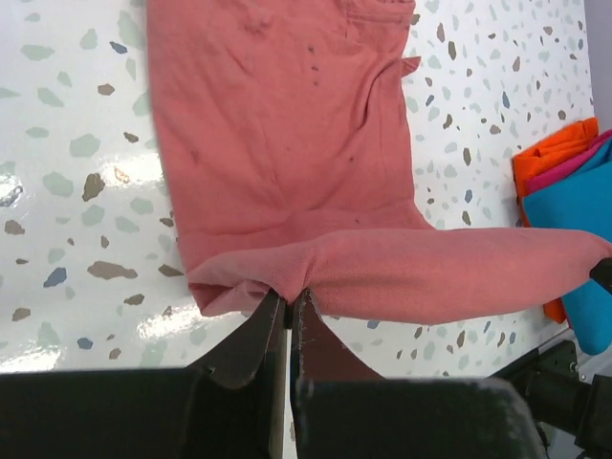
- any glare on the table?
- yes, bright reflections on the left side
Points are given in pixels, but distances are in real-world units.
- What distance is there between point x=570, y=220 and point x=288, y=230?
- roughly 33.3 cm
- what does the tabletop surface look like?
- It's white with scattered green, brown and grey terrazzo-style chips.
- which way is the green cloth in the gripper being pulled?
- no green cloth there, it's pinkish red
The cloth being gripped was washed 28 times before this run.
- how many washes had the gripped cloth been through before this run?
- It had been washed 28 times.
- What distance separates the point located at x=449, y=273 from the camera?
- roughly 17.1 cm
